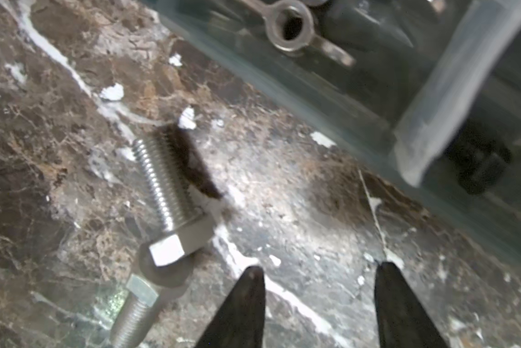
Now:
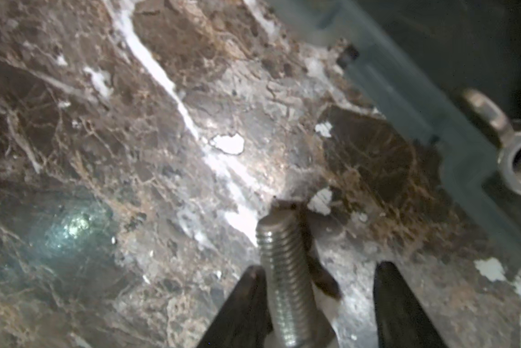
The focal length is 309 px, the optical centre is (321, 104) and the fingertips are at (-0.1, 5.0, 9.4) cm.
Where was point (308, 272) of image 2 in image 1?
[182, 175]
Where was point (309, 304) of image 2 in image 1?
[180, 194]
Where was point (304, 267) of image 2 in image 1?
[174, 169]
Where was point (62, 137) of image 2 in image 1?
out of view
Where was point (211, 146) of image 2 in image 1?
[101, 98]
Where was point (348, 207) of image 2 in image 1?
[207, 117]
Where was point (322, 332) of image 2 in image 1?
[196, 215]
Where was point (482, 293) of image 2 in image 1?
[324, 160]
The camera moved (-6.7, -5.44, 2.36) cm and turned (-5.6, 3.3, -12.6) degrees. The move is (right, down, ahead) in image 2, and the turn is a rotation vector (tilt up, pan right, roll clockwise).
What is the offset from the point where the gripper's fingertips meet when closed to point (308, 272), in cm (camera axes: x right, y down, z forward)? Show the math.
Same point in image 1: (182, 175)
Lens distortion: small
With the camera's turn undone = (182, 175) rotated by (5.6, -3.3, 12.6) degrees = (153, 111)
Parallax in y = 111 - 272 = -161 px
Pixels from centre = 111 - 104 = 7 px
Depth = (focal length · move down - pixels from centre · move ahead) / parallax = (309 · (-5.44) - 7 · 2.36) / (-161) = (-1680.96 - 16.52) / (-161) = -1697.48 / (-161) = 10.5 cm
Right of the camera ≈ -0.5 cm
Down from the camera ≈ 5.3 cm
From the fingertips = (right, down, depth) - fingertips = (-0.5, 5.3, 10.5) - (-0.1, 5.0, 9.4) = (-0.4, 0.3, 1.1) cm
Between the fingers? maybe
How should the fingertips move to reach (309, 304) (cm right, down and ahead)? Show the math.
Same point in image 1: (180, 194)
Lens distortion: small
With the camera's turn undone = (180, 194) rotated by (5.6, -3.3, 12.6) degrees = (148, 130)
Parallax in y = 130 - 304 = -174 px
Pixels from centre = 130 - 104 = 26 px
Depth = (focal length · move down - pixels from centre · move ahead) / parallax = (309 · (-5.44) - 26 · 2.36) / (-174) = (-1680.96 - 61.36) / (-174) = -1742.32 / (-174) = 10.0 cm
Right of the camera ≈ -0.4 cm
Down from the camera ≈ 6.1 cm
From the fingertips = (right, down, depth) - fingertips = (-0.4, 6.1, 10.0) - (-0.1, 5.0, 9.4) = (-0.3, 1.1, 0.6) cm
Between the fingers? maybe
